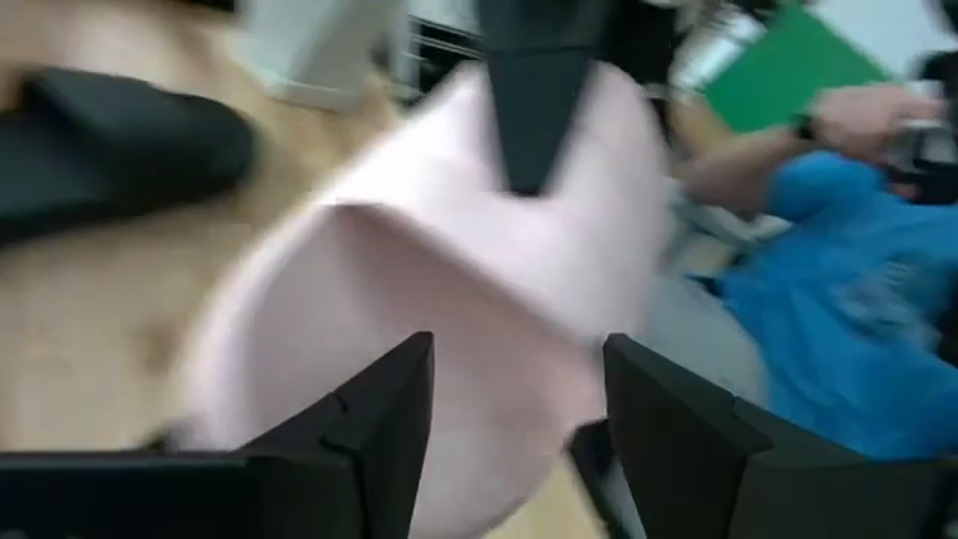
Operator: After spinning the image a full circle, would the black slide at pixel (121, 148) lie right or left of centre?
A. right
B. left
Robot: B. left
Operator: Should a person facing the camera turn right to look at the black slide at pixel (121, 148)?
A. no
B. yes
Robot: B. yes
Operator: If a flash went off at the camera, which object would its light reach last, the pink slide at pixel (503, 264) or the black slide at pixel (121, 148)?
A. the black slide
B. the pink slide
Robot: A. the black slide
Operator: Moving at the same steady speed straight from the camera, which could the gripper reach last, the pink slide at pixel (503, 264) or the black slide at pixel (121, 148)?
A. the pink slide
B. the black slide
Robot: B. the black slide
